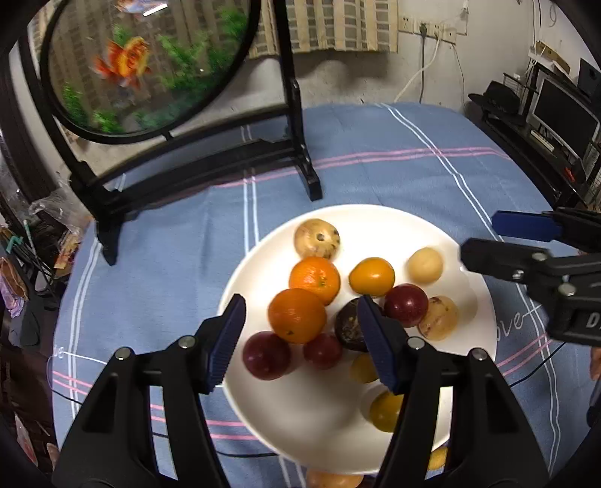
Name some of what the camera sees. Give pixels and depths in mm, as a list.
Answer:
- fruits (316, 280): 183 mm
- white plate (376, 222): 237 mm

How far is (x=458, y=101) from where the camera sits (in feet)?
2.740

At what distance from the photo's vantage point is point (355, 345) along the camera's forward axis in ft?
0.549

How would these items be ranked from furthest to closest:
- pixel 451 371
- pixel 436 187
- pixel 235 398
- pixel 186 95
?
pixel 436 187 → pixel 186 95 → pixel 235 398 → pixel 451 371

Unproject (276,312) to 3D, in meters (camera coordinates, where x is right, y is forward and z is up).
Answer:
(-0.017, 0.157, -0.053)

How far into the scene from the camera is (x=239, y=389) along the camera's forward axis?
5.96 inches

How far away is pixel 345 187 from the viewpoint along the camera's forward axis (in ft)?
0.995

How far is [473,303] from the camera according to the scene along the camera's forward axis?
0.561 feet

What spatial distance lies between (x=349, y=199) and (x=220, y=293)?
195 mm

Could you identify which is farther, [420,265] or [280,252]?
[280,252]

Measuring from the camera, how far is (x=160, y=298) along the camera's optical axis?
22.9cm

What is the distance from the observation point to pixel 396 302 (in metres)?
0.170

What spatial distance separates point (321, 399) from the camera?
0.518 feet

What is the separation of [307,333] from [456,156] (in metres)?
0.363

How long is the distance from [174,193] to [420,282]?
1.137 feet

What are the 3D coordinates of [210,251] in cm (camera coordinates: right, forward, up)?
(-10.7, 26.2, -1.6)

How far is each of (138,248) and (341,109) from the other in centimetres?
45.3

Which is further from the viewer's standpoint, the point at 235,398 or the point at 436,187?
the point at 436,187
